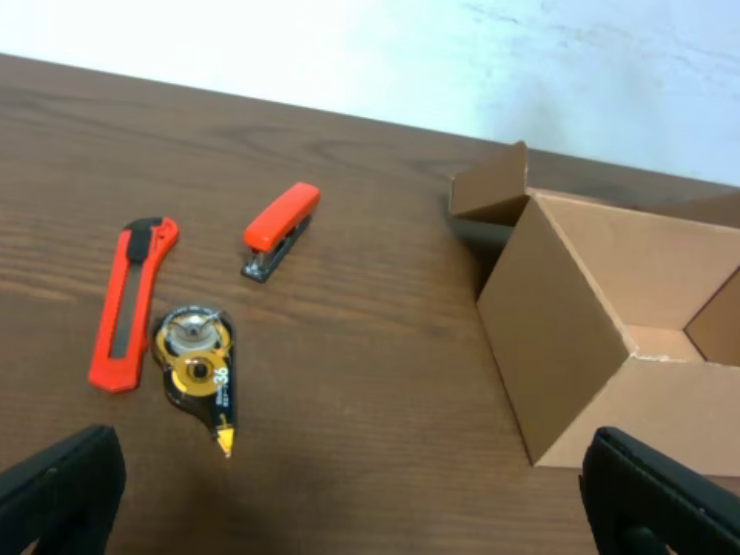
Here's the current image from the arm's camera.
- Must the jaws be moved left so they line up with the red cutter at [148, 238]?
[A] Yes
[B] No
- A
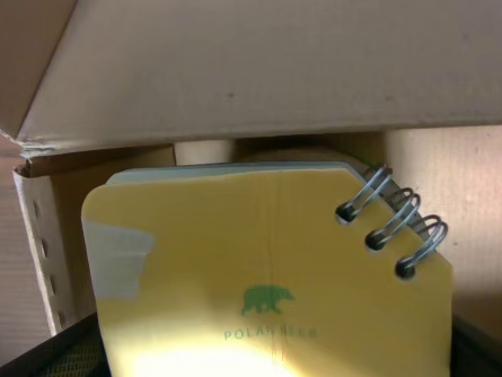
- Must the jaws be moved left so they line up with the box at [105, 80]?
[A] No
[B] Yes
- B
